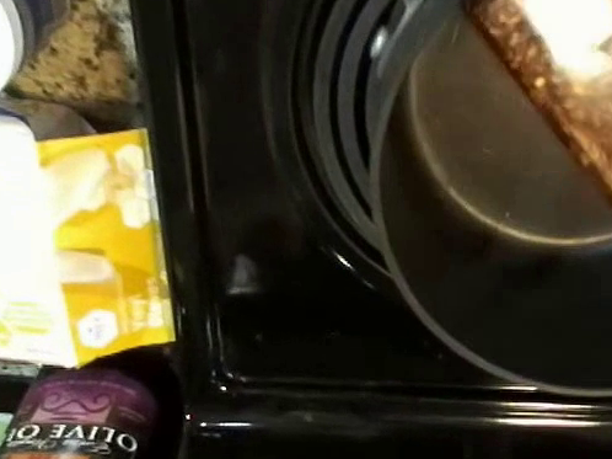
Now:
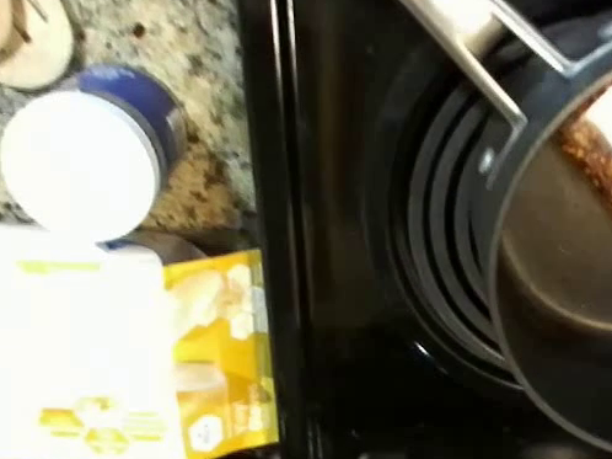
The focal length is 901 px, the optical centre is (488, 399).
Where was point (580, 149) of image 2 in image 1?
[501, 34]
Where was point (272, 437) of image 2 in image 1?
[170, 336]
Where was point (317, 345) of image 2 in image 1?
[217, 239]
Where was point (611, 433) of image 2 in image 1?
[514, 361]
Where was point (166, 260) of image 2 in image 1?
[42, 134]
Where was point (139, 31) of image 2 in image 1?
out of view
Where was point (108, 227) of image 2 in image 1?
out of view
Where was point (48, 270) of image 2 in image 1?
out of view
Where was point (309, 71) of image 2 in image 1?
out of view
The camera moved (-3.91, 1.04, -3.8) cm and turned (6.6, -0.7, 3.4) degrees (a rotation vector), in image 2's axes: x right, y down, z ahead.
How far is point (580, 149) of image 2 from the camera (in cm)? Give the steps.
Match in image 1: (501, 34)
Lens distortion: small
Corrected for the turn = (501, 34) rotated by (-6.6, 0.7, -3.4) degrees = (493, 149)
Parallax in x = 493 - 580 = -87 px
Pixels from centre = 493 - 488 = 5 px
Depth = (focal length * move right - pixels from centre * move ahead) / parallax = (901 * (-3.91) - 5 * (-3.8)) / (-87) = (-3522.91 - (-19)) / (-87) = -3503.91 / (-87) = 40.3 cm
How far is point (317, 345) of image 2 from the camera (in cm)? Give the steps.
Match in image 1: (217, 239)
Lens distortion: small
Corrected for the turn = (217, 239) rotated by (-6.6, 0.7, -3.4) degrees = (226, 360)
Parallax in x = 226 - 317 = -91 px
Pixels from centre = 226 - 488 = -262 px
Depth = (focal length * move right - pixels from centre * move ahead) / parallax = (901 * (-3.91) - (-262) * (-3.8)) / (-91) = (-3522.91 - 995.6) / (-91) = -4518.51 / (-91) = 49.7 cm
